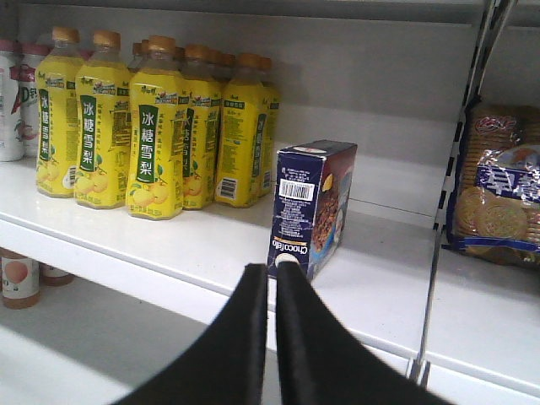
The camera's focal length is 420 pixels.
range to the point at (454, 275) = 45 cm
greater camera distance (the cookies @ (311, 207), the metal divider @ (439, 245)) = the metal divider
camera-to-point at (282, 222) distance = 37 cm
direct distance the cookies @ (311, 207)–the metal divider @ (439, 245) = 26 cm
distance camera to the point at (354, 27) = 60 cm
